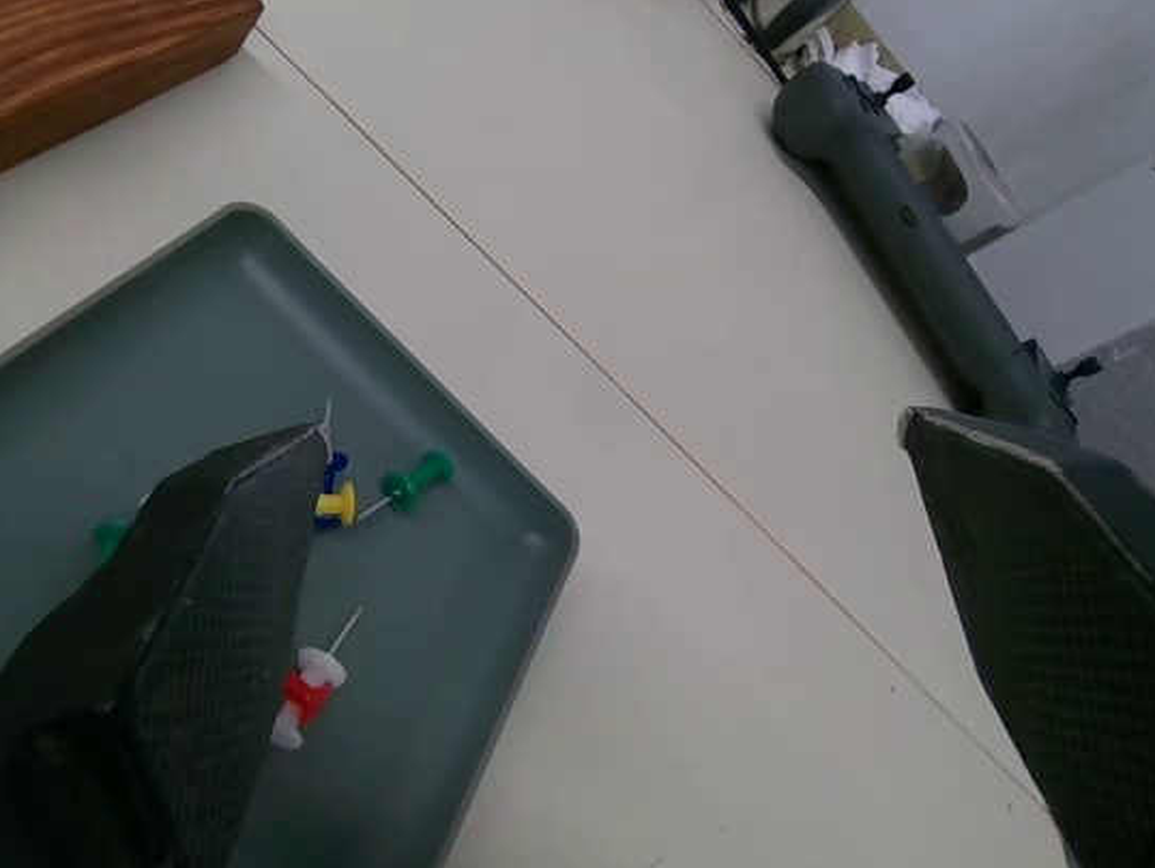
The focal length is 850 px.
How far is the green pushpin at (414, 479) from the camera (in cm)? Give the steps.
Real span ~ 1.9 cm
Edge pixels: (378, 510), (446, 454)
Span in the image = sqrt((446 - 378)**2 + (510 - 454)**2) = 88 px
Depth = focal length * real span / span in the image = 850 * 1.9 / 88 = 18.4 cm
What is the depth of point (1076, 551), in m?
0.068
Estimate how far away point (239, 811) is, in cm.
7.2
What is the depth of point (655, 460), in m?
0.247
